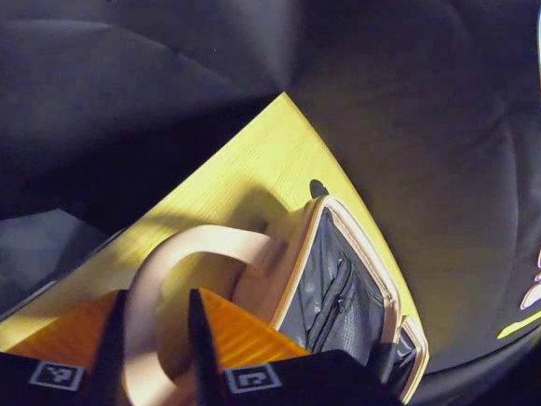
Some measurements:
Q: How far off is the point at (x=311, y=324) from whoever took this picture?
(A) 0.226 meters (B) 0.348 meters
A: A
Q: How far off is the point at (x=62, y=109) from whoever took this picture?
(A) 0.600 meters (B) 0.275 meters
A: B
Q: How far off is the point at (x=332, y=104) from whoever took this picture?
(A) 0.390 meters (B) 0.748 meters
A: A
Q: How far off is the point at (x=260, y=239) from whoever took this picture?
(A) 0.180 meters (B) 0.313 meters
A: A
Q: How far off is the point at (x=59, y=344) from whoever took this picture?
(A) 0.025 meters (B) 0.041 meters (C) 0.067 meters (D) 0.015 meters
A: C
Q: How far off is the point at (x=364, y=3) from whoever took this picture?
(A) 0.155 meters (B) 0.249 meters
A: B
